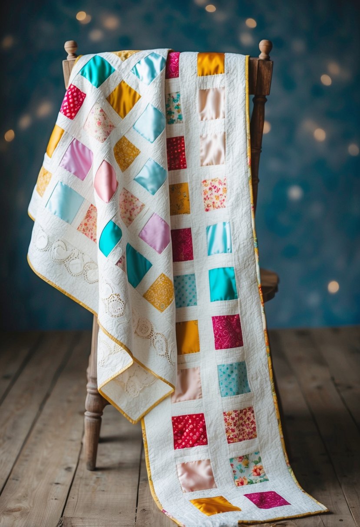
> How far do you reckon the chair leg @ (92,405) is from the patchwork quilt @ (172,274)?
a: 0.60 m b: 0.22 m c: 0.36 m
c
> How far is the spot at (235,375) from where the picture was taken?
a: 3.38 m b: 1.77 m c: 6.46 m d: 12.36 m
b
> Now find how far the spot at (333,395) is from the spot at (235,375).
a: 0.63 m b: 0.30 m
a
> Less than 1 m from the camera: is that where the patchwork quilt is?
a: No b: Yes
a
> Taking the spot at (103,89) as the reference, how far behind it is the spot at (333,395) in depth?
a: 0.59 m b: 1.02 m c: 0.19 m d: 0.34 m
a
> What's the distance to the chair leg @ (92,405) from the camera position?
a: 0.99 m b: 1.86 m
b
> Please tell me the depth of the spot at (130,315) as seen from the camera.
a: 4.09 m b: 1.10 m c: 2.64 m d: 1.70 m
d
> how far is the spot at (130,315) from the spot at (103,89) in real life
a: 0.72 m b: 0.47 m
b
